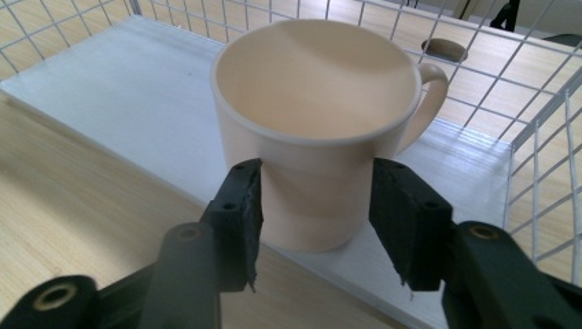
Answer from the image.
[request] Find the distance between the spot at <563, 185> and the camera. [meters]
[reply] Roughly 0.217 meters
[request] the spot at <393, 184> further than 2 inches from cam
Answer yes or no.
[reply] Yes
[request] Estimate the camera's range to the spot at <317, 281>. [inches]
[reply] Roughly 6.7 inches
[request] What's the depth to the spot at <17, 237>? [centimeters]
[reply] Roughly 18.3 centimeters
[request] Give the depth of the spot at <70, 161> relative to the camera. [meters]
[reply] Roughly 0.221 meters
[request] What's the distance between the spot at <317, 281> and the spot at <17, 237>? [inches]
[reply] Roughly 7.3 inches
